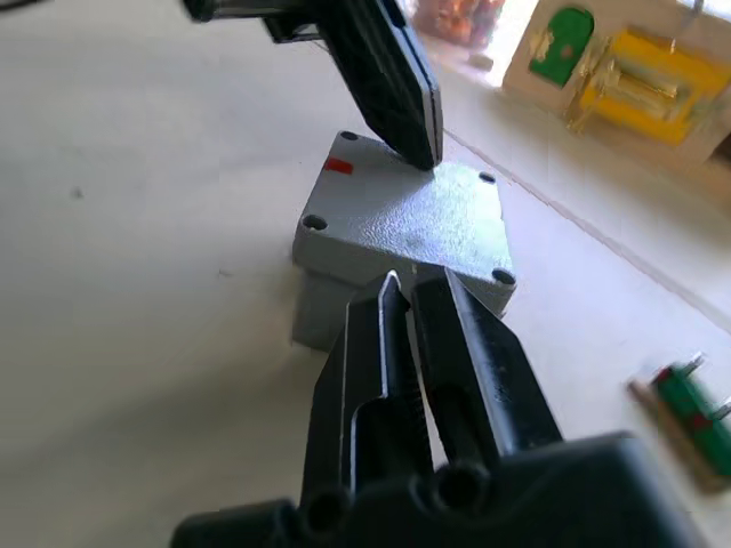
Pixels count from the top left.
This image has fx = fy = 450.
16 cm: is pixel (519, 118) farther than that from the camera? Yes
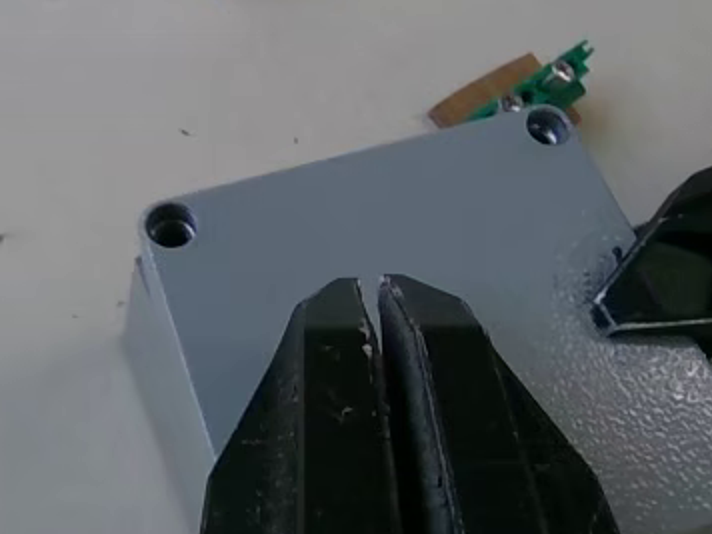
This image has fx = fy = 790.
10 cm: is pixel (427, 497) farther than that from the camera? No
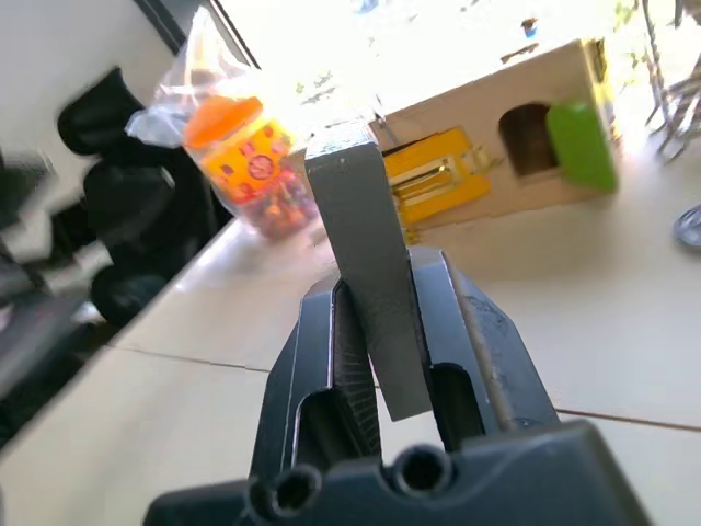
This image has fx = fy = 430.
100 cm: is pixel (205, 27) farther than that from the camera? No
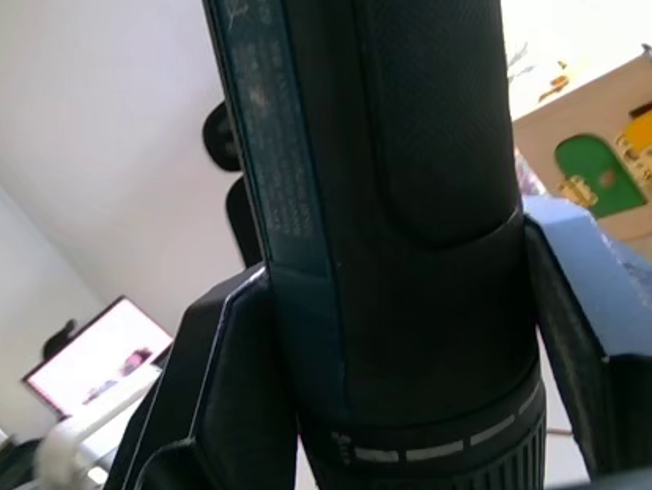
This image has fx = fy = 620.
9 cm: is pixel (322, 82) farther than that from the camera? No
